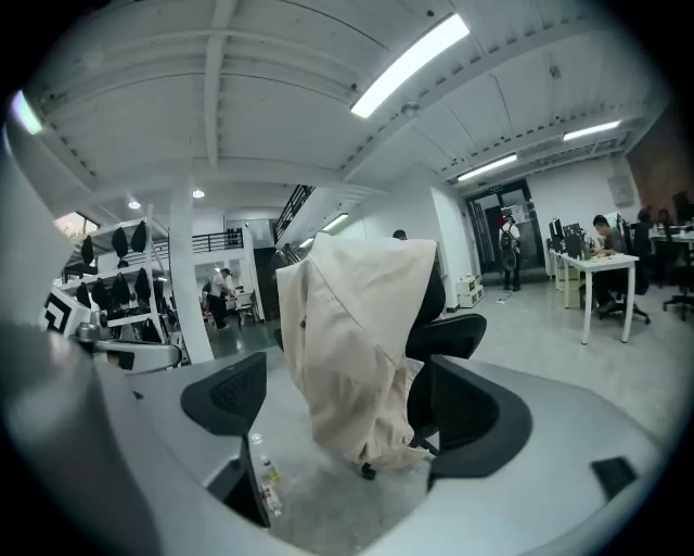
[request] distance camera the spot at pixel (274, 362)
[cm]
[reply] around 195.1cm
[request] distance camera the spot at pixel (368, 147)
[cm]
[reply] around 206.1cm
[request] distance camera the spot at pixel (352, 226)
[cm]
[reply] around 450.6cm
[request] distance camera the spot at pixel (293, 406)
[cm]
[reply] around 112.7cm
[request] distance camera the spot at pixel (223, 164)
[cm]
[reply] around 169.7cm
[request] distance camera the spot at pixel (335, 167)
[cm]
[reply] around 257.5cm
